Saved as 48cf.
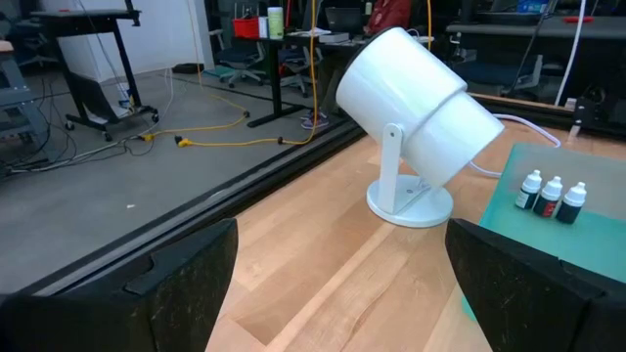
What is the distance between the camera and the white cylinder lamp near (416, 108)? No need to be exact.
Approximately 1 foot.

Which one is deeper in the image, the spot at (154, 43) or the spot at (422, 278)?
I think the spot at (154, 43).

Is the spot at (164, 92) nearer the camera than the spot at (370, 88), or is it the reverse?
Pretty sure it's the spot at (370, 88).

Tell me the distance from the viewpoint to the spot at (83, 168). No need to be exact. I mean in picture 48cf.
It's 6 feet away.

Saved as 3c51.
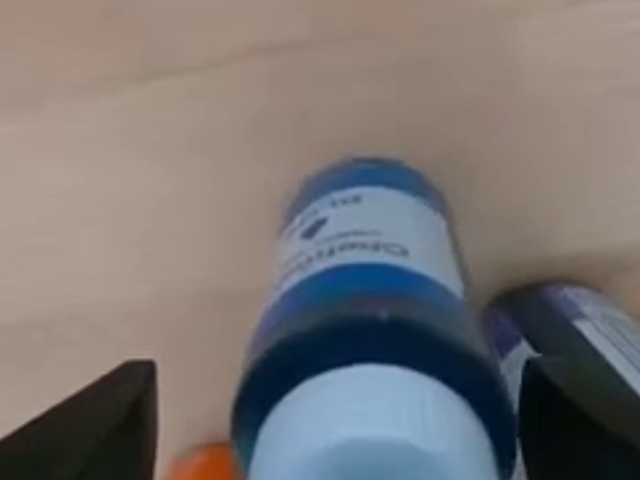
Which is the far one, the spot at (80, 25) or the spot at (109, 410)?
It's the spot at (80, 25).

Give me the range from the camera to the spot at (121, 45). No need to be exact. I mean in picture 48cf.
About 7 feet.

